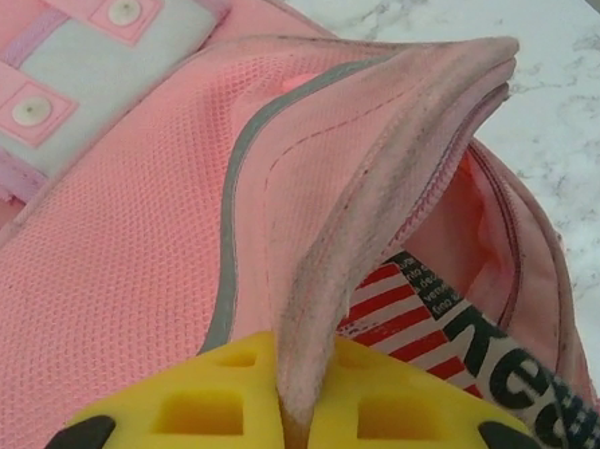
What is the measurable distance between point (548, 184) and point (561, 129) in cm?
5.6

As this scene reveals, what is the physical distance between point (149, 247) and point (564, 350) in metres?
0.150

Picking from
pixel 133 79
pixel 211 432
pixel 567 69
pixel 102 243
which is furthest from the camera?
pixel 567 69

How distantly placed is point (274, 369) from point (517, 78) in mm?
404

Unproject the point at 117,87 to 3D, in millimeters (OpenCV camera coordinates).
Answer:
(-81, -61, 229)

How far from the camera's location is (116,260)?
17.6 centimetres

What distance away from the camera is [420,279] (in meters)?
0.155

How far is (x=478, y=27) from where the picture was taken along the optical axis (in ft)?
1.419

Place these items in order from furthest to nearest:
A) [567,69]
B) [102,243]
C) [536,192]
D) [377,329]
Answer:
[567,69], [536,192], [102,243], [377,329]

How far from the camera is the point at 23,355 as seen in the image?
163mm

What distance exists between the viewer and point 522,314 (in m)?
0.193

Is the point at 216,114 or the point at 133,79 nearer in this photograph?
the point at 216,114

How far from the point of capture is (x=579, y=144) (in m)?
0.396

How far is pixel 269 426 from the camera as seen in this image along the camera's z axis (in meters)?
0.064

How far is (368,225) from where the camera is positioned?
80 mm

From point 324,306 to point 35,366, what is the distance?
12.5 cm

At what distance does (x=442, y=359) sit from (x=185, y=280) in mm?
82

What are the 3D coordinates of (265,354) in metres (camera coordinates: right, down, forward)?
(-0.005, 0.020, 0.083)

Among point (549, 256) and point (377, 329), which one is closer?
point (377, 329)

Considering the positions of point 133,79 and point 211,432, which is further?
point 133,79

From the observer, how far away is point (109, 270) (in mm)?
175

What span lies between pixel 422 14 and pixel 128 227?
0.342m

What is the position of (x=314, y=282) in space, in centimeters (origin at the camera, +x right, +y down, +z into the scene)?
(0.2, 0.8, 7.8)
